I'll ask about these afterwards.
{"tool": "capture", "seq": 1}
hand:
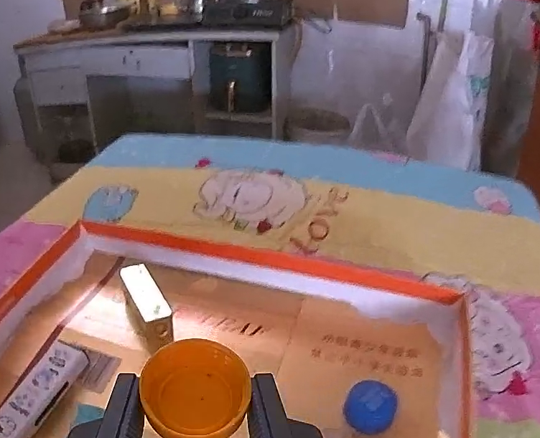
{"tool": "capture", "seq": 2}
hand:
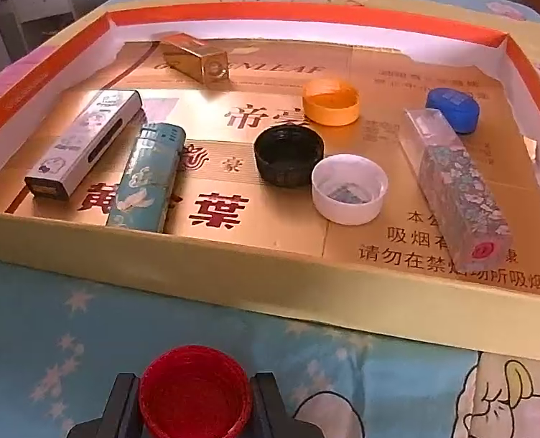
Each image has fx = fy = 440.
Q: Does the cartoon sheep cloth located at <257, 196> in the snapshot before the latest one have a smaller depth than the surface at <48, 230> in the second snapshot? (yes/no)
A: no
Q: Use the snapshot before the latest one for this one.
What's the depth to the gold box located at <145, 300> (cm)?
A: 27.4
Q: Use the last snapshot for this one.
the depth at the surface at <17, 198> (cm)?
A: 19.5
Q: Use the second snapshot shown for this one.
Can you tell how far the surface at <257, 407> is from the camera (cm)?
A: 10.2
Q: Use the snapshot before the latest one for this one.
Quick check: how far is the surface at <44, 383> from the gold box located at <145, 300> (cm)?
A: 8.5
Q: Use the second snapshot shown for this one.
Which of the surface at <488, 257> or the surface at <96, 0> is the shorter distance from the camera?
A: surface at <488, 257>
